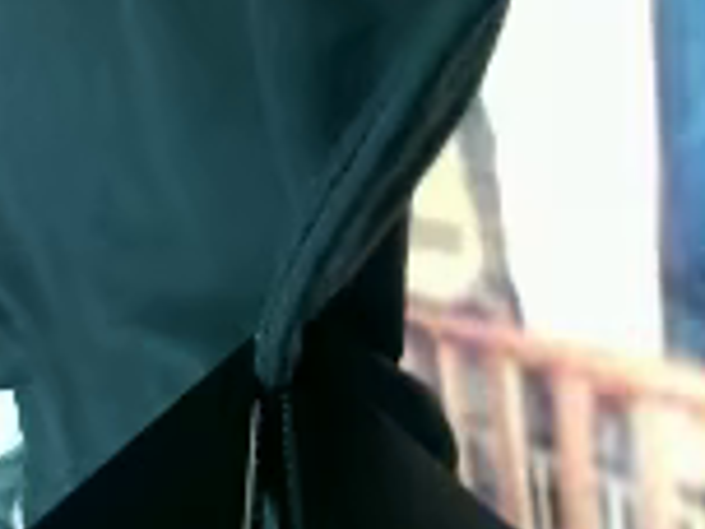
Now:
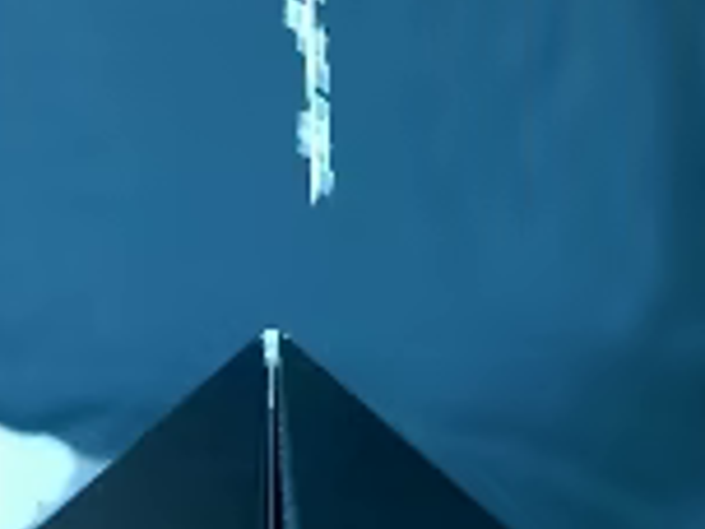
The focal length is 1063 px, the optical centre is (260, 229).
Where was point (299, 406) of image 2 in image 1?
on the gripper
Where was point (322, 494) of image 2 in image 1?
on the gripper
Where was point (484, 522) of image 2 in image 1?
on the gripper
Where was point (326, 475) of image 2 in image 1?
on the gripper
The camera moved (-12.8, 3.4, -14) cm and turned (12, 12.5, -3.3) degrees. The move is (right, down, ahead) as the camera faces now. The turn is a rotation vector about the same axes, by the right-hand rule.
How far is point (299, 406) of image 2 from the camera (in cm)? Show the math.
Same point in image 1: it moves with the camera, so can't triangulate
Depth ≈ 13.7 cm
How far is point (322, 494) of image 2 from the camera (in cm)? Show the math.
Same point in image 1: it moves with the camera, so can't triangulate
Depth ≈ 11.3 cm
